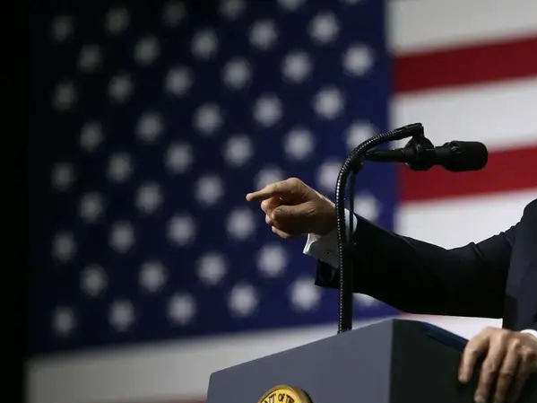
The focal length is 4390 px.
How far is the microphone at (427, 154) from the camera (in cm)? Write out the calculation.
Edges: (366, 153), (488, 155)
True size across the line of sight ≈ 15.1 cm
Apparent size = √((488 − 366)² + (155 − 153)²) = 122 px
Depth = focal length × true size / apparent size = 4390 × 15.1 / 122 = 543.4 cm
